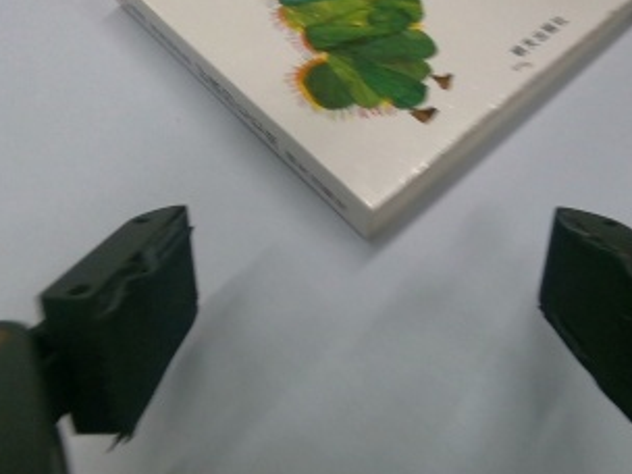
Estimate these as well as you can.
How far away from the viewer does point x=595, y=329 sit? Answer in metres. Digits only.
0.077
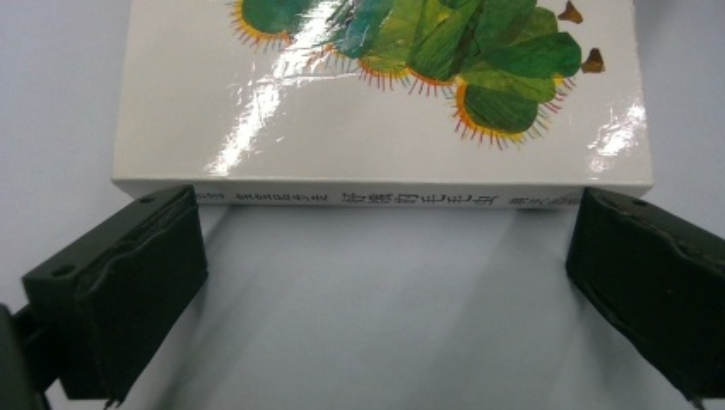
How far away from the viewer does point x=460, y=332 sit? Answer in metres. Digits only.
0.086
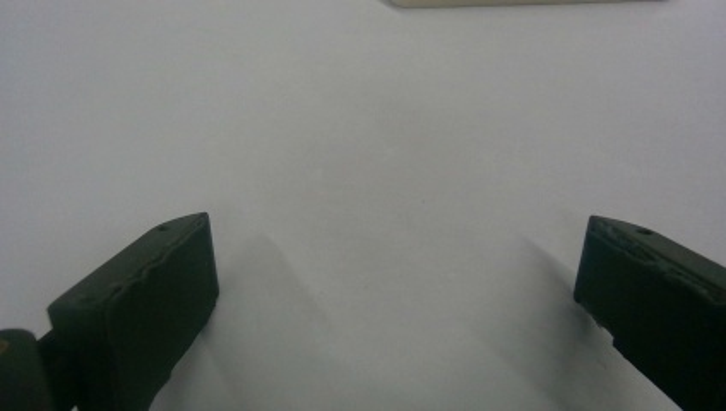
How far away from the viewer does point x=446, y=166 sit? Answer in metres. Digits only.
0.115
